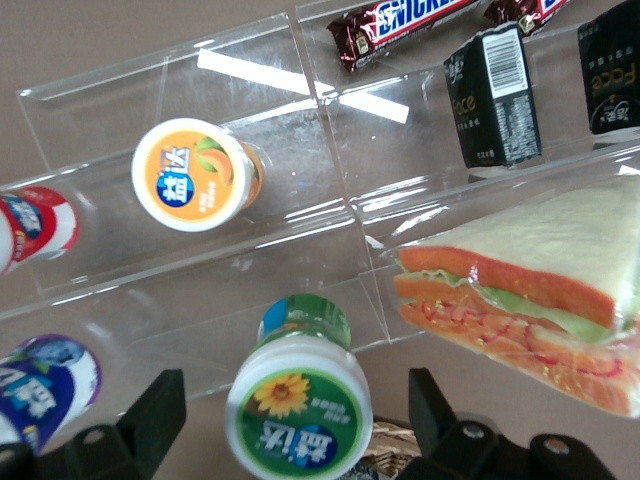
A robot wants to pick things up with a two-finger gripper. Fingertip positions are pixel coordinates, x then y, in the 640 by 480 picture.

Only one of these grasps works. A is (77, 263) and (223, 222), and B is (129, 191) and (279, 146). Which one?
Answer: B

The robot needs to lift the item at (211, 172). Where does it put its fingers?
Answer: [[203, 244], [207, 106]]

